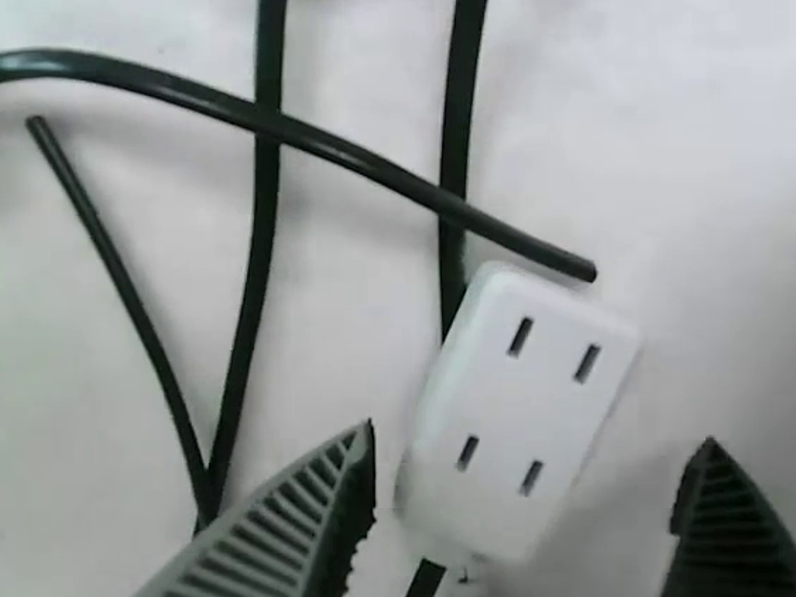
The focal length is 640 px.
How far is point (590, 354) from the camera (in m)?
0.118
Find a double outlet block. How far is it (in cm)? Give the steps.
Location: (517, 398)
Edge pixels: (421, 392), (583, 465)
Span in pixels = √((583 − 421)² + (465 − 392)²) = 178 px
True span ≈ 3.4 cm
Distance from the camera = focal length × true span / span in pixels = 640 × 3.4 / 178 = 12.2 cm
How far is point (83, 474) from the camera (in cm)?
14.3
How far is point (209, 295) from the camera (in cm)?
12.6
